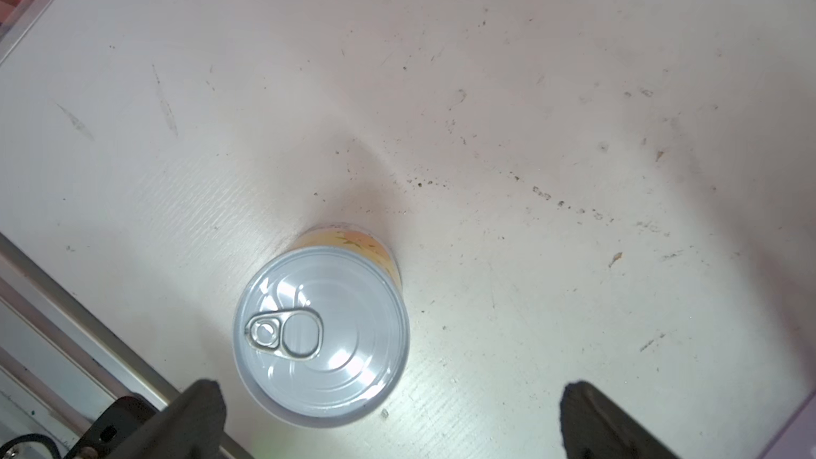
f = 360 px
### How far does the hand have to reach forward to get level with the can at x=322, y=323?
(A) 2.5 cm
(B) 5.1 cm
(B) 5.1 cm

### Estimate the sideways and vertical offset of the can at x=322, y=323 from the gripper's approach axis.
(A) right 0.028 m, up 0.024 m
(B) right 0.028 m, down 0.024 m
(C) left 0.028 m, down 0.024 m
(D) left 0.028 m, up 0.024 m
(C) left 0.028 m, down 0.024 m

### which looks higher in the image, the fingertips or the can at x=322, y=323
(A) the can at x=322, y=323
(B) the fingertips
(A) the can at x=322, y=323

